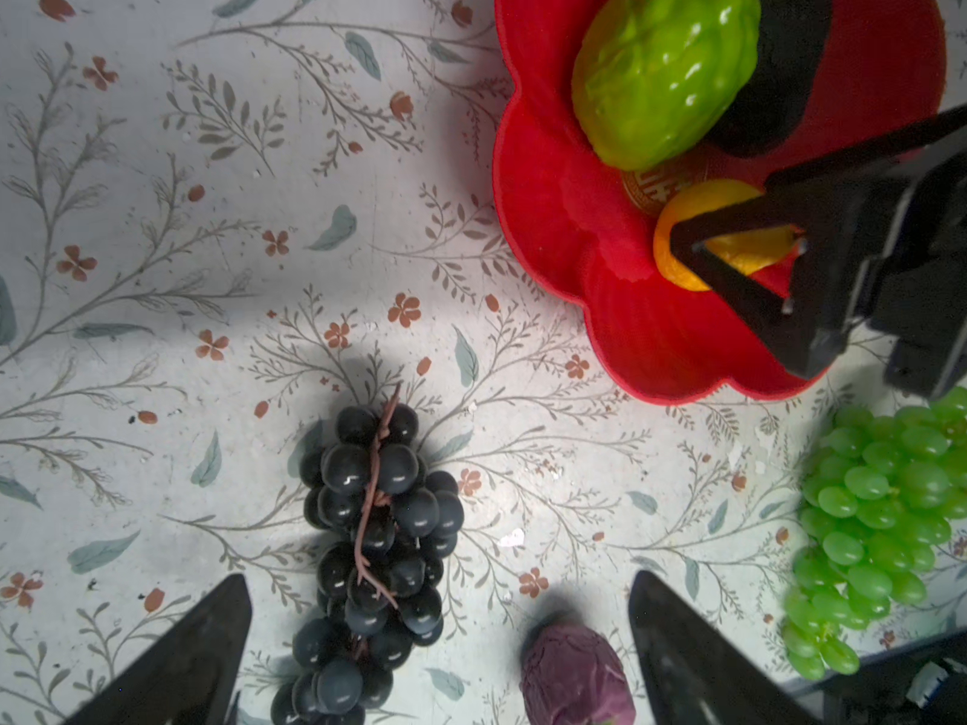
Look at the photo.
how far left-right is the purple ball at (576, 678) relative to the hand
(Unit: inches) Right 2.9 inches
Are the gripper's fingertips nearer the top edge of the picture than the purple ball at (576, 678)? Yes
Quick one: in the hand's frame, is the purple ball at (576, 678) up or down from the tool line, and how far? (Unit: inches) Down 5.5 inches
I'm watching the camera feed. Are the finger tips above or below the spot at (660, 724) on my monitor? Above
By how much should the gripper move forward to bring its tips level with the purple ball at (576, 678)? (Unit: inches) About 2.2 inches
